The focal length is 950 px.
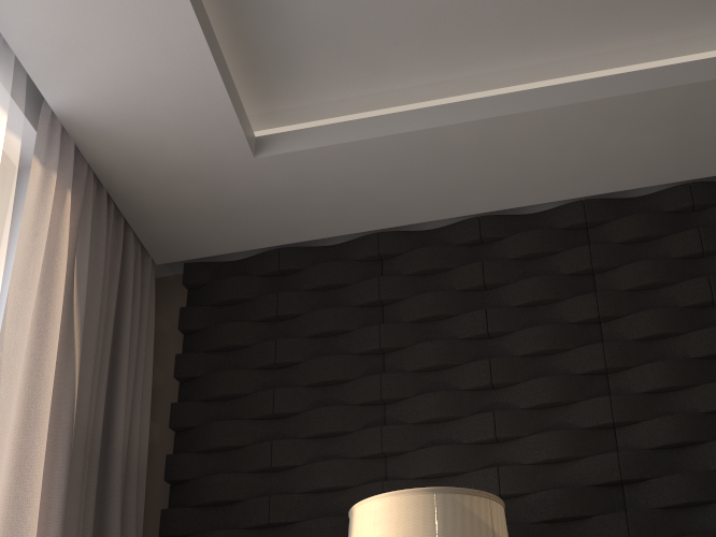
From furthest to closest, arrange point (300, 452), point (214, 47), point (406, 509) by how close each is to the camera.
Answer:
point (300, 452)
point (214, 47)
point (406, 509)

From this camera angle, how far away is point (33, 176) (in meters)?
3.01

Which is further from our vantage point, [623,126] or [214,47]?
[623,126]

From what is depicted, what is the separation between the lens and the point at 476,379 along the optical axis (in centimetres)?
327

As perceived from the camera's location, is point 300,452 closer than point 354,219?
Yes

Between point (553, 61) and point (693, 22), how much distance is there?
472 mm

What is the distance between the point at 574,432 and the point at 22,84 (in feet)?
6.62

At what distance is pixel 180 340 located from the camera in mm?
3837

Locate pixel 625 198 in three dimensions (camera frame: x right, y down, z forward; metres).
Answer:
(1.00, -0.27, 3.48)

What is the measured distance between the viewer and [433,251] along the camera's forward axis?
357 cm

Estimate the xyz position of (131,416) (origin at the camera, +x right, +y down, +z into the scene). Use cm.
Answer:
(-80, 53, 351)

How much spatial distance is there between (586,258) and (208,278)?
1.49m

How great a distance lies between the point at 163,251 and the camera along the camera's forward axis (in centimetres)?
385

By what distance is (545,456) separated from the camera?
10.0ft

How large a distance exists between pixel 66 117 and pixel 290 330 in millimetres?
1074

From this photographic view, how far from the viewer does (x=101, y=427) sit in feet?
10.6

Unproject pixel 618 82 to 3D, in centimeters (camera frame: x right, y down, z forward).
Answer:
(85, -61, 302)

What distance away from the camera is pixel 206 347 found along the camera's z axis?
3.69m

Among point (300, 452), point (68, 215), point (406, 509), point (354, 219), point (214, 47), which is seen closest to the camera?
point (406, 509)

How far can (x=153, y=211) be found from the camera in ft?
11.8

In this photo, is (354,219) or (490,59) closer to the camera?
(490,59)

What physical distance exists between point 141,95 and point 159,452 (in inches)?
52.7

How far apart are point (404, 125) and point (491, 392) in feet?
3.17
